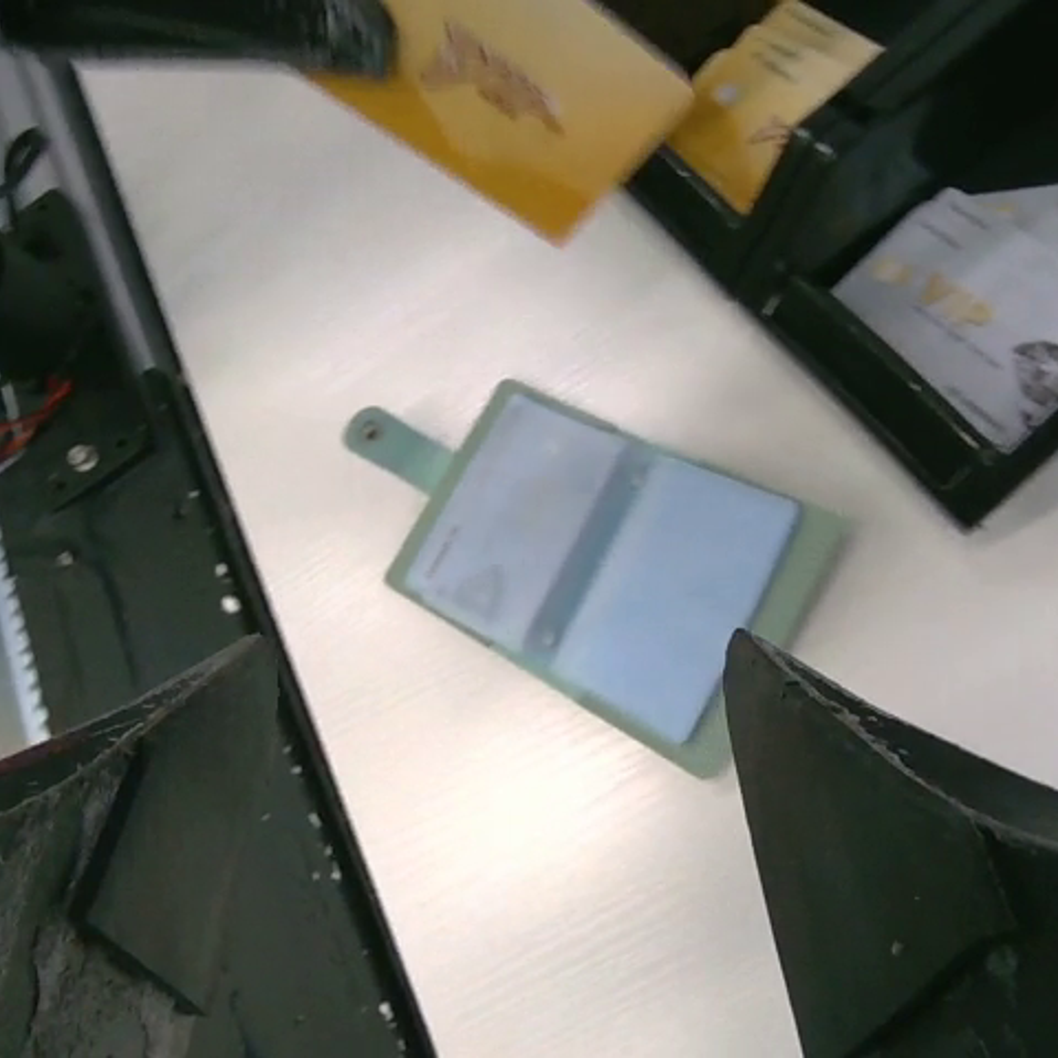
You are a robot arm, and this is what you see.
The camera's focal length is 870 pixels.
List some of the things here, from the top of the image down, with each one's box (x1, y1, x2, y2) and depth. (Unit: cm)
yellow card: [315, 0, 692, 240], 19.3 cm
yellow card: [668, 0, 882, 214], 36.4 cm

